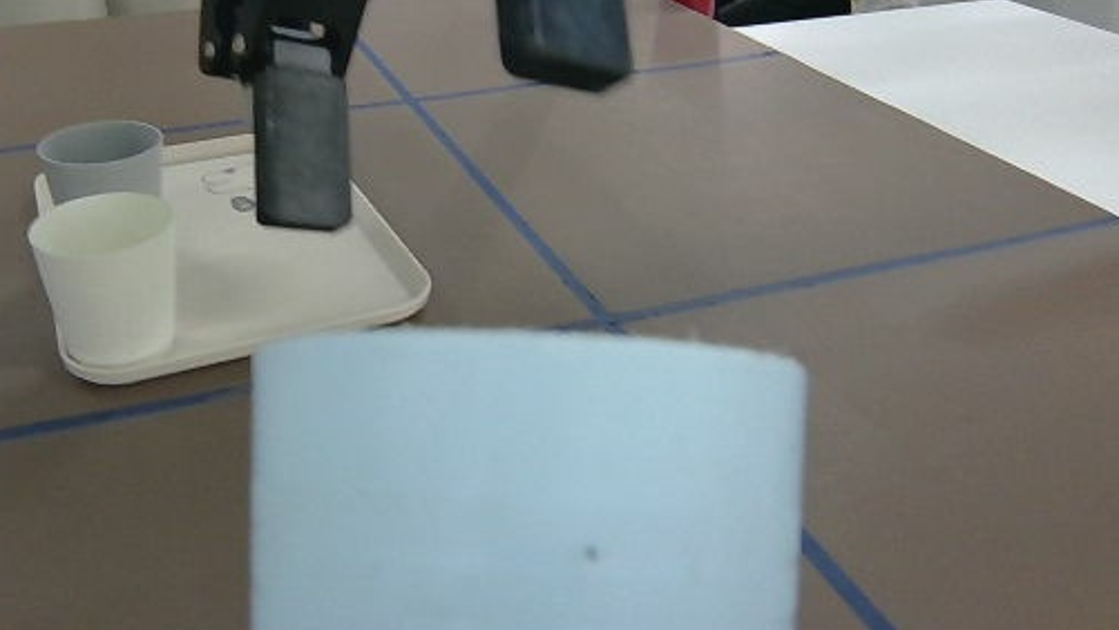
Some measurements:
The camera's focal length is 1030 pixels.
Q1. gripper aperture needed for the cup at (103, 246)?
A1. 6.8 cm

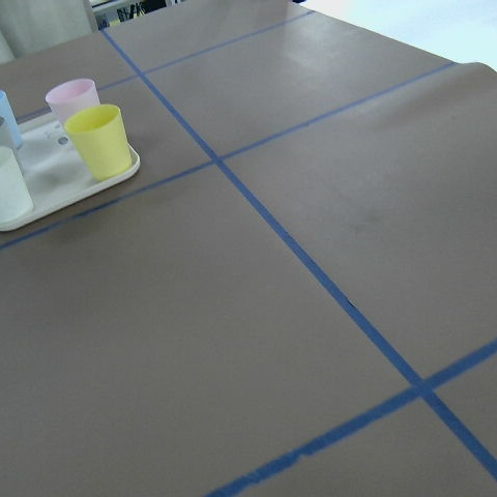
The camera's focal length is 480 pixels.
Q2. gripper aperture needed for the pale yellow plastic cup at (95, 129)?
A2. 6.6 cm

